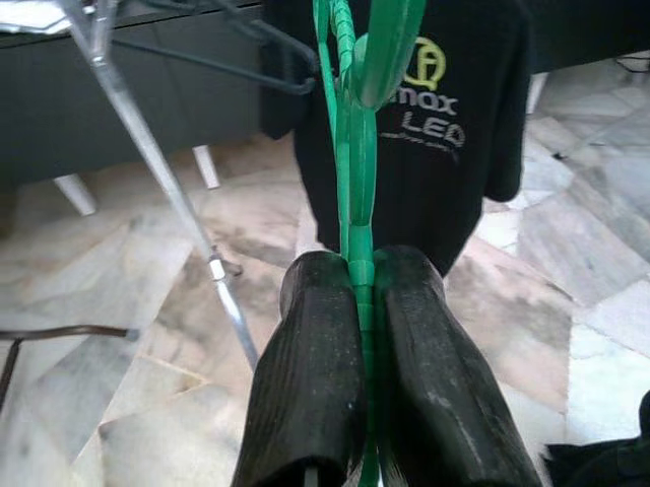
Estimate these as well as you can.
checking depth order, point <438, 146> or point <331, 263> nearer the camera? -> point <331, 263>
distance from camera to point <517, 350>? Use cm. -> approximately 89.4 cm
From the camera's point of view, which is nearer: point <421, 341> or point <83, 398>? -> point <421, 341>
Can you measure point <517, 350> to point <511, 225>? Use cm. -> approximately 37.4 cm
Which object has the greater depth, point <119, 395> or point <511, 225>? -> point <511, 225>
Determine the distance from point <438, 146> to point <119, 395>. Use cm. -> approximately 81.3 cm
